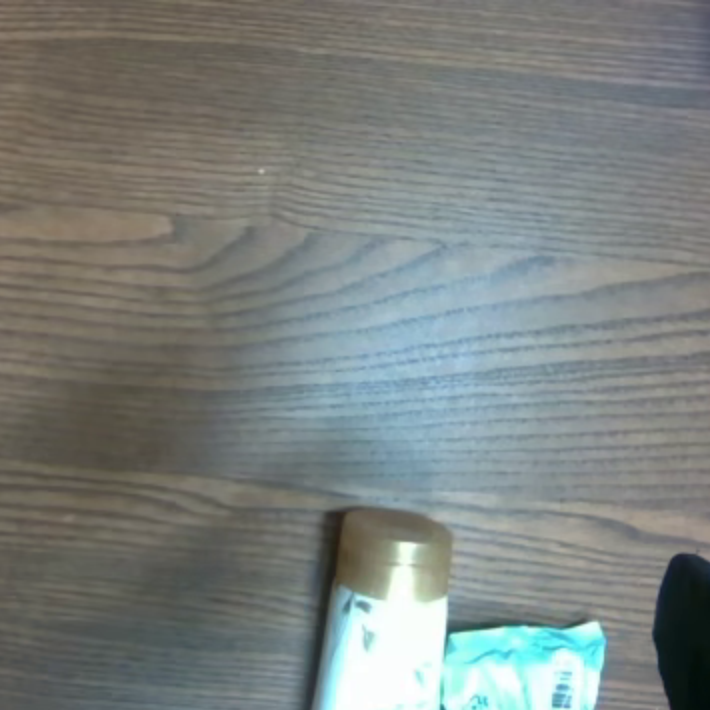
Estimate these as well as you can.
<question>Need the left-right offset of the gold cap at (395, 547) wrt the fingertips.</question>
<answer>About 3.6 cm right.</answer>
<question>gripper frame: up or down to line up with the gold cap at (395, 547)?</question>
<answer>It's down.</answer>
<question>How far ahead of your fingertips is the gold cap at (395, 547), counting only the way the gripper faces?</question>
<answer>The gold cap at (395, 547): 13.1 cm.</answer>
